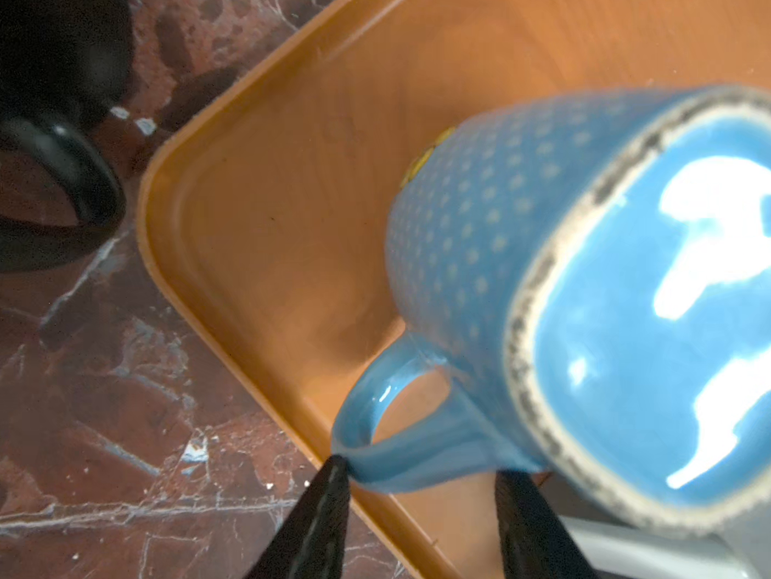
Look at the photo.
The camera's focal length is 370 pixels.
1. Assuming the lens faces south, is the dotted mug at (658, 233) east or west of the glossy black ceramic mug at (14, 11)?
west
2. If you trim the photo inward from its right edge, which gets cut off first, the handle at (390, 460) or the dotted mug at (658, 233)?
the dotted mug
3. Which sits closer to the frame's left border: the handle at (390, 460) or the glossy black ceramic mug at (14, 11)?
the glossy black ceramic mug
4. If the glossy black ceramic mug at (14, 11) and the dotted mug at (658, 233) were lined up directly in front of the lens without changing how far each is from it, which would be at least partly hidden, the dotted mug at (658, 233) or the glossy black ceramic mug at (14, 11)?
the glossy black ceramic mug
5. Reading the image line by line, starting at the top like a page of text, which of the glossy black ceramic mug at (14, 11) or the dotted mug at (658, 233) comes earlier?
the glossy black ceramic mug
